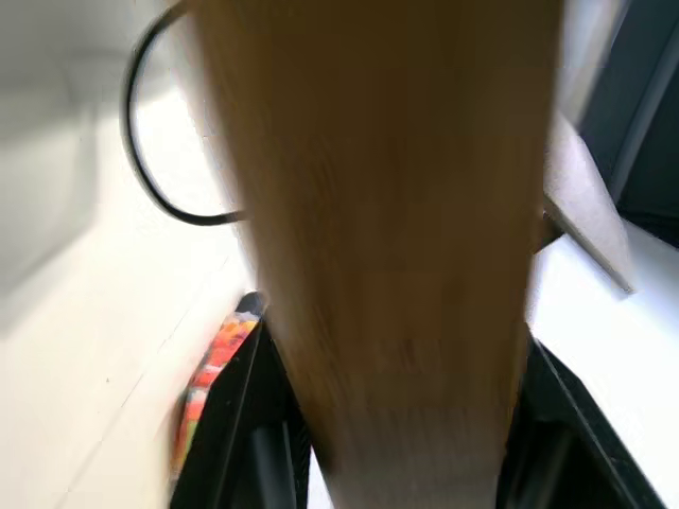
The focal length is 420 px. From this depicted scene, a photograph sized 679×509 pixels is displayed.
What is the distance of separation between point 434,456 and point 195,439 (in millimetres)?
36

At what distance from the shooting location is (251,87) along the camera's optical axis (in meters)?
0.045

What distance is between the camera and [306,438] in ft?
0.211

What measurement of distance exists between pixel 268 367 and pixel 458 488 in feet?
0.122

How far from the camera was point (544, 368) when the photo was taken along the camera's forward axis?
0.220 ft

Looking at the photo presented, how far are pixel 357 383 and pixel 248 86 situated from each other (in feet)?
0.132

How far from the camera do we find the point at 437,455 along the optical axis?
0.065 metres

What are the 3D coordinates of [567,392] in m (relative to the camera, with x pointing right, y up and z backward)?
(0.036, -0.021, -0.064)

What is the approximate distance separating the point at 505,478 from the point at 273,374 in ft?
0.132

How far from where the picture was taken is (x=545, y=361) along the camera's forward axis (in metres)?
0.068

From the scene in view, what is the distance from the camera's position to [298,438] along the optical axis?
63 mm

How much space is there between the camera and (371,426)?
2.43 inches

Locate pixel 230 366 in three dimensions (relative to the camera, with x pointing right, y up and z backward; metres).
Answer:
(-0.017, -0.019, -0.071)

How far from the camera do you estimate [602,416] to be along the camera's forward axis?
0.205 feet

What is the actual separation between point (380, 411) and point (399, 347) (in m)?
0.011

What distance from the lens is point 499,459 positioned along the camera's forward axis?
6.4 centimetres

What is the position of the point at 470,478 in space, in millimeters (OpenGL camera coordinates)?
(22, -36, -67)
